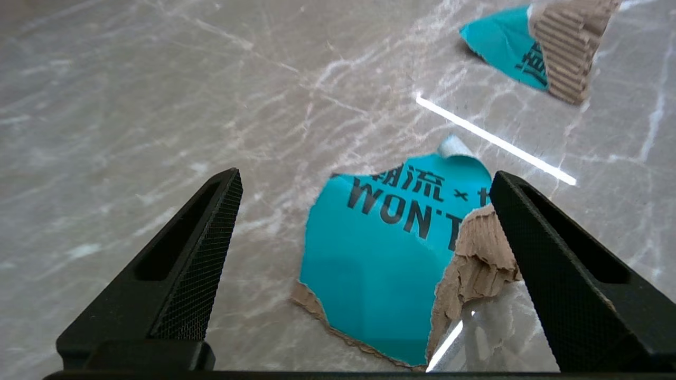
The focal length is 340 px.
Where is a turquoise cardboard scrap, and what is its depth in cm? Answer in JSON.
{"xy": [386, 215], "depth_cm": 12.9}
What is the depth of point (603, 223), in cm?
14.8
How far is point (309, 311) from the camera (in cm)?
13.9
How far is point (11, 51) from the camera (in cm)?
27.9
